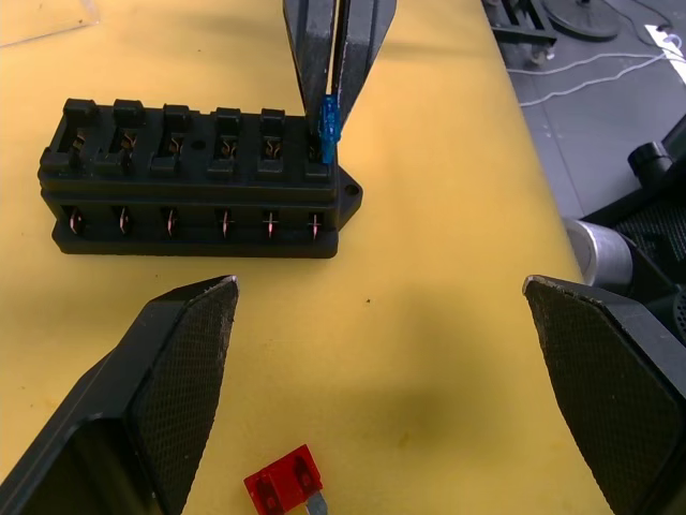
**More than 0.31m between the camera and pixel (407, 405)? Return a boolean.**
false

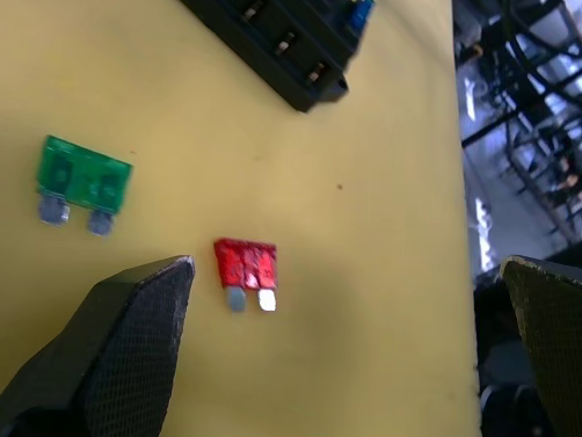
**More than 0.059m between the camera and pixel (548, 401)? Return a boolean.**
true

